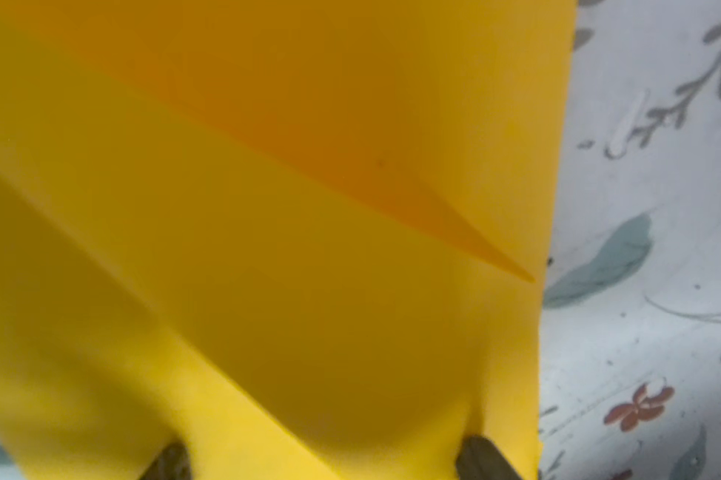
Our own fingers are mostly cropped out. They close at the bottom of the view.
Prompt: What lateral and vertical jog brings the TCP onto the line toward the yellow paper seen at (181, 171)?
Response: left 1.9 centimetres; up 5.9 centimetres

